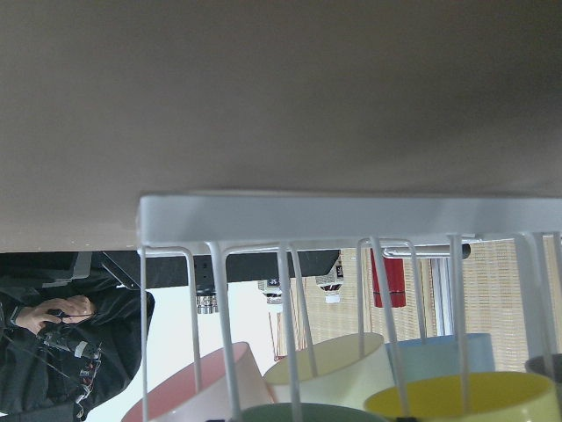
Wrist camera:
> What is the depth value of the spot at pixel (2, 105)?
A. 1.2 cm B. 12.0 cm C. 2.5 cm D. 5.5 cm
D
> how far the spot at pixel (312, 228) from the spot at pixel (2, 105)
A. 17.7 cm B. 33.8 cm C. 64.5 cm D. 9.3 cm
D
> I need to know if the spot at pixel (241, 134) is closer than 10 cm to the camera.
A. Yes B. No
A
